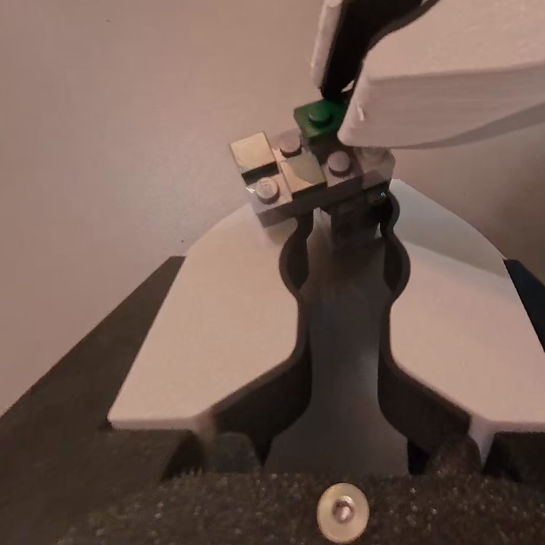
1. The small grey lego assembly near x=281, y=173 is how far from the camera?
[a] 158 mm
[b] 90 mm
b
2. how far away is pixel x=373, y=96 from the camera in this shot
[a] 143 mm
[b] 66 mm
b
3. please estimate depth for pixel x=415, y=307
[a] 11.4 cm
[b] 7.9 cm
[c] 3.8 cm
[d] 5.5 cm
b
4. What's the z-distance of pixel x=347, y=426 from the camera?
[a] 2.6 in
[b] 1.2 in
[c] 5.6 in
c
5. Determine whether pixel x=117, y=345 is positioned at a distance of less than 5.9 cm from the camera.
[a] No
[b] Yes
a
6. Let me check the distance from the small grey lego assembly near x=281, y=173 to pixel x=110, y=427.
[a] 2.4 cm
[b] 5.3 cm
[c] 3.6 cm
b
